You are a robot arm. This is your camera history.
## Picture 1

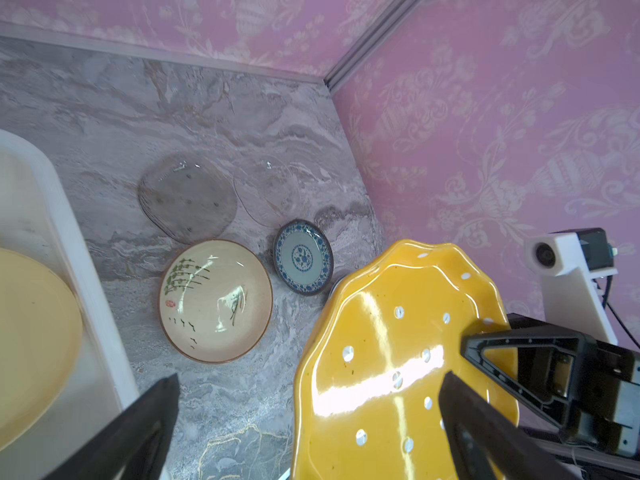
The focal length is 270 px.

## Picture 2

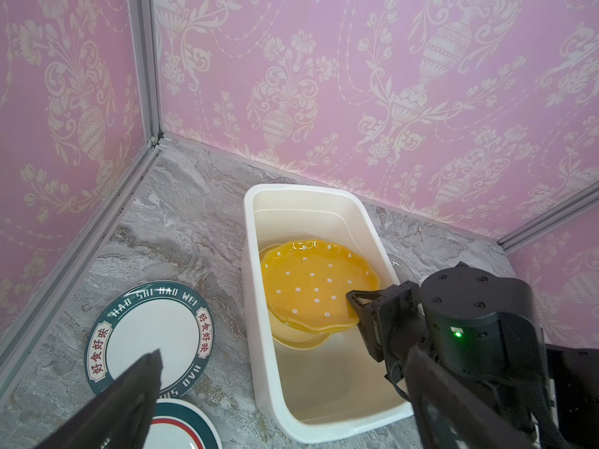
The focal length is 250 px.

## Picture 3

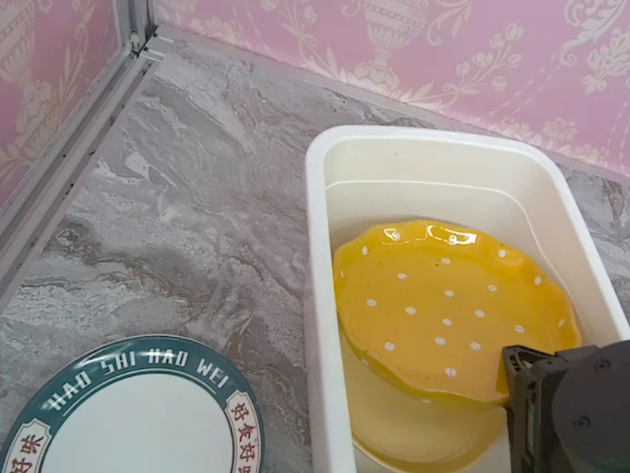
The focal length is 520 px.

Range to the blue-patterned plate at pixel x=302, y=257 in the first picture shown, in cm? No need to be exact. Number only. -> 57
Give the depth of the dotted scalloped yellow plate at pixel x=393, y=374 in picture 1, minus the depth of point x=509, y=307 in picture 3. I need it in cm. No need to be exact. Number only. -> -23
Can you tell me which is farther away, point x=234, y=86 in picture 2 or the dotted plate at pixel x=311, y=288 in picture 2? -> point x=234, y=86 in picture 2
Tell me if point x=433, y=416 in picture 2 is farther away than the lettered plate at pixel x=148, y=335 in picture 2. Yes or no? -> No
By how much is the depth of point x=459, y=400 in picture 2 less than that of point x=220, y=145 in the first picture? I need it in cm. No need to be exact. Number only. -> 45
